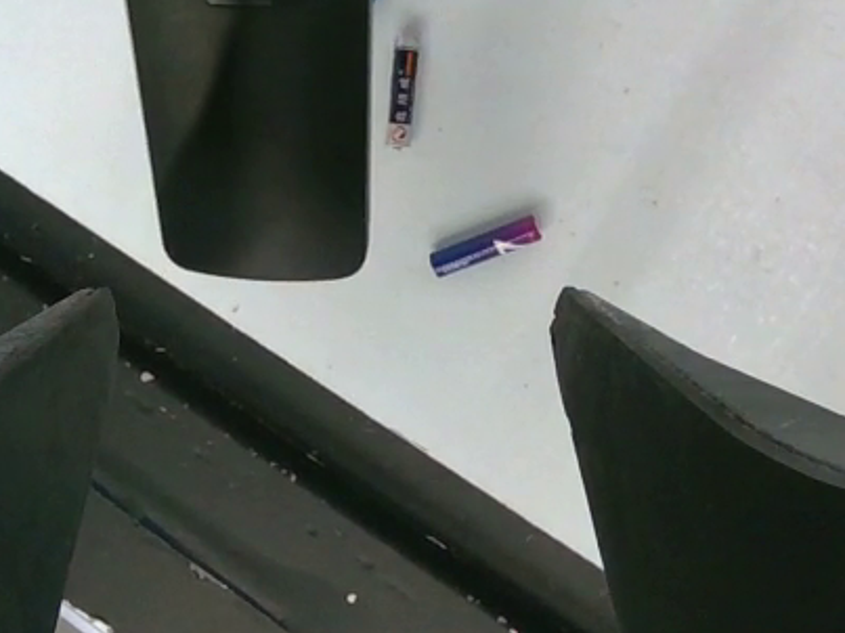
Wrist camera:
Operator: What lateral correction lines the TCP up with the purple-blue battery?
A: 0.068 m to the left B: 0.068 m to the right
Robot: B
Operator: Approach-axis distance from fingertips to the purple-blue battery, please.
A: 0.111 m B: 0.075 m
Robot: A
